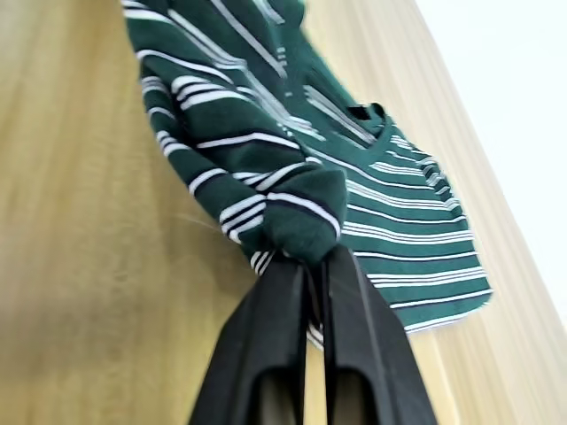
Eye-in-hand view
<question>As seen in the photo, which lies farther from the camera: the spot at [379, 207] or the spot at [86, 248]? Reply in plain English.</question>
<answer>Comparing the spot at [86, 248] and the spot at [379, 207], the more distant object is the spot at [379, 207].</answer>
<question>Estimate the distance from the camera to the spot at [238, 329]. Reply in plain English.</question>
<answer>Relative to the camera, the spot at [238, 329] sits at a depth of 6.2 cm.</answer>
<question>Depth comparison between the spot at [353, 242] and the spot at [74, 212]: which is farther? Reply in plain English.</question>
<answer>Comparing the spot at [74, 212] and the spot at [353, 242], the more distant object is the spot at [353, 242].</answer>
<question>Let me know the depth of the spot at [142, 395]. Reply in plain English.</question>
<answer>The spot at [142, 395] appears at a camera distance of 11.0 cm.</answer>
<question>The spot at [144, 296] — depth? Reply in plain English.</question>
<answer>Relative to the camera, the spot at [144, 296] sits at a depth of 12.3 cm.</answer>
